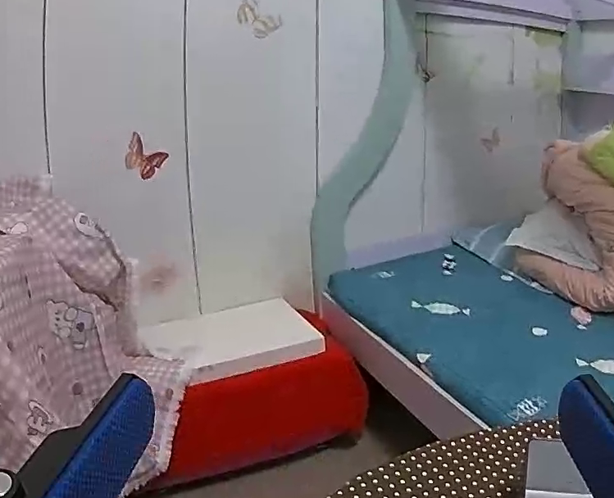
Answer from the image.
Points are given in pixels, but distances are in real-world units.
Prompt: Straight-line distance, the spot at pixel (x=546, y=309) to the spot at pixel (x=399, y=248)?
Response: 0.57 metres

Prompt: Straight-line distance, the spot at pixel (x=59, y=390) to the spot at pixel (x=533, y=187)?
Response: 1.82 metres

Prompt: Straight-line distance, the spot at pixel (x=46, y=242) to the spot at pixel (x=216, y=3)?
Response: 0.79 metres

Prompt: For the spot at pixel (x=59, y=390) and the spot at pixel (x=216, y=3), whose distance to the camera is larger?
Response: the spot at pixel (x=216, y=3)

